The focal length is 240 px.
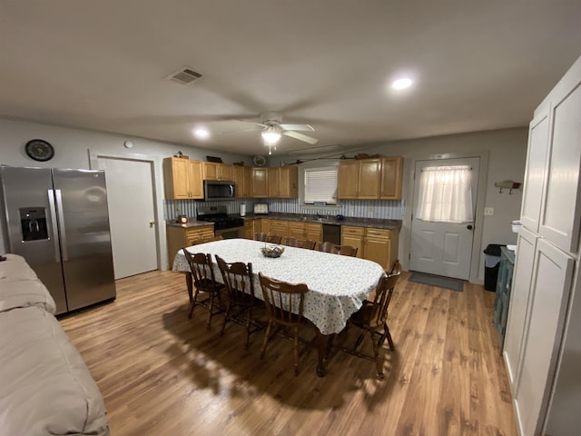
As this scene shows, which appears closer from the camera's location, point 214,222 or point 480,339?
point 480,339

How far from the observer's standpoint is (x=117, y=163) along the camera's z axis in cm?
394

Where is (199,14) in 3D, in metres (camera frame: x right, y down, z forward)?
(-0.47, -1.05, 1.26)

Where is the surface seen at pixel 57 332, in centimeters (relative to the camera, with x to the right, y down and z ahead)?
(-90, 44, 94)

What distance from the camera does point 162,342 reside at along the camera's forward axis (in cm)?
242

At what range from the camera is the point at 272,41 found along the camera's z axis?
148 cm

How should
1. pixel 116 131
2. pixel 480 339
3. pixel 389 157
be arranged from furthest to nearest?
pixel 389 157
pixel 116 131
pixel 480 339

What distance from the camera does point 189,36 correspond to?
1429 millimetres

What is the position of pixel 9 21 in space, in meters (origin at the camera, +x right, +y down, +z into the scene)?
(-1.48, -1.04, 1.29)

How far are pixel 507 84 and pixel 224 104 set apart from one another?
2.53 meters

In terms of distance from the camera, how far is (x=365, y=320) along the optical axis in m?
2.03

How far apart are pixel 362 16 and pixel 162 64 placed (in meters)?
1.38

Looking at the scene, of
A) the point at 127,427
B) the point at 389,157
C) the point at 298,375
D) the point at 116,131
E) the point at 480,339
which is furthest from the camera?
the point at 389,157

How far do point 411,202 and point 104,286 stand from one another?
4910 mm

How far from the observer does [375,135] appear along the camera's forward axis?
3936 mm

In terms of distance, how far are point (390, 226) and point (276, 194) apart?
269 centimetres

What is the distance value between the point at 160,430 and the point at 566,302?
91.6 inches

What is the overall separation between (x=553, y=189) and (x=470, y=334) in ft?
6.29

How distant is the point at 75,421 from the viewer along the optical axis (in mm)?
587

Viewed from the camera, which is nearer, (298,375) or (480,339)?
(298,375)

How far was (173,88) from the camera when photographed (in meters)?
2.13

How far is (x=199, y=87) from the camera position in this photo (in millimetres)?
2100

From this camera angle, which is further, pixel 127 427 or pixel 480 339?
pixel 480 339
